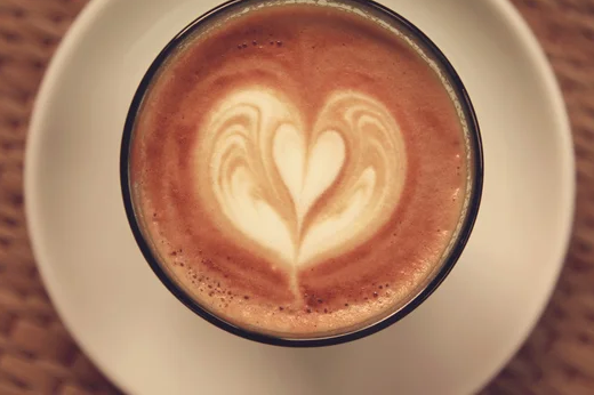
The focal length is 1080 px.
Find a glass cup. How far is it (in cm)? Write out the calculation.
Location: (452, 93)
Edge pixels: (127, 117), (480, 199)
Size in pixels = √((480 - 127)² + (199 - 117)²) = 362 px
True size ≈ 8.5 cm
Depth = focal length × true size / size in pixels = 1080 × 8.5 / 362 = 25.4 cm
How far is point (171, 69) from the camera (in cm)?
25.7
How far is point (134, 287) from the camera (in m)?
0.266
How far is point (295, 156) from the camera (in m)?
0.258
